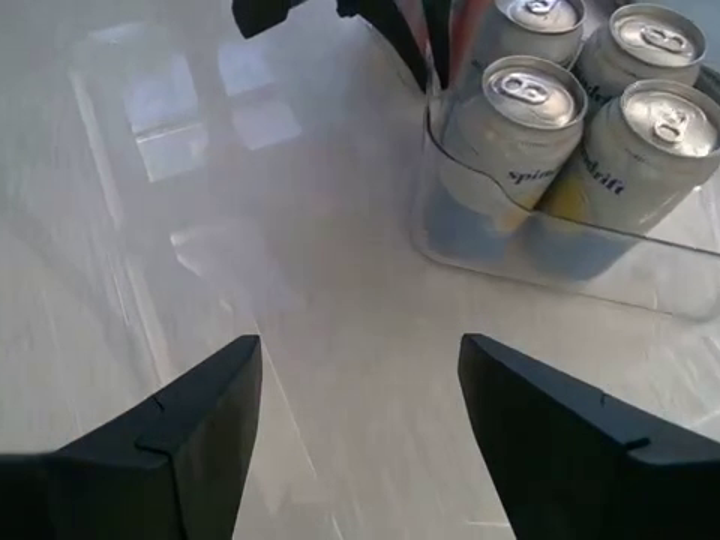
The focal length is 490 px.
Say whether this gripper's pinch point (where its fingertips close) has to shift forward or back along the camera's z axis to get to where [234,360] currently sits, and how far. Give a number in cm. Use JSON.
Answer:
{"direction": "back", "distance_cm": 2.1}

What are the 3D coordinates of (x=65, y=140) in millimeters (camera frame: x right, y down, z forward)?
(-238, -105, 373)

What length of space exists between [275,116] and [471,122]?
0.195 metres

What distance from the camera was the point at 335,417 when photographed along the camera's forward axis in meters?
0.296

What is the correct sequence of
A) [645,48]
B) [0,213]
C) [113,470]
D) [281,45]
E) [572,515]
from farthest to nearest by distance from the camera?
1. [281,45]
2. [0,213]
3. [645,48]
4. [572,515]
5. [113,470]

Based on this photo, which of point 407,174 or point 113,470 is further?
point 407,174

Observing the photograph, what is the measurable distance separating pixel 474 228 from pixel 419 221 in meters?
0.046

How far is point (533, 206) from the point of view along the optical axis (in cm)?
31.3

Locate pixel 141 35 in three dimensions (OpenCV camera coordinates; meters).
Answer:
(-0.205, -0.220, 0.439)

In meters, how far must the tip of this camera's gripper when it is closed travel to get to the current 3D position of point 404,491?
0.204

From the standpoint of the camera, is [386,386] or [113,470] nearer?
[113,470]

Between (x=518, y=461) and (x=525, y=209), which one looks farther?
(x=525, y=209)

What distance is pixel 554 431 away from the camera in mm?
73

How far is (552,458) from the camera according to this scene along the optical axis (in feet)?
0.242

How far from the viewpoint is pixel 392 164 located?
395mm

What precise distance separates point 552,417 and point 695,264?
0.375 meters

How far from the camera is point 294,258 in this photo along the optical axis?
344 millimetres

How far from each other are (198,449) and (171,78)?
1.398 feet

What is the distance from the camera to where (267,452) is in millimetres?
283

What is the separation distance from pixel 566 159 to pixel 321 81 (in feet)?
0.766

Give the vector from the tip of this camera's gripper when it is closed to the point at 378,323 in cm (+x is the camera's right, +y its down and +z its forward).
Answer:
(1.0, 1.7, 21.9)

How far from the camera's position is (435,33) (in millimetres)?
289

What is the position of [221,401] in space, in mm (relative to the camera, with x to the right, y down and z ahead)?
(-22, 20, 74)

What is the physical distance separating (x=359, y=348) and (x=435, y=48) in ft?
0.625

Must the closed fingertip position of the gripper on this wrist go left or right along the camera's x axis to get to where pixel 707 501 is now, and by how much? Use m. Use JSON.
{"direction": "right", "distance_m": 0.032}

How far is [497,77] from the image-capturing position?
277 millimetres

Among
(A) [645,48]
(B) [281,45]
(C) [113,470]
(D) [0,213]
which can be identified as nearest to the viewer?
(C) [113,470]
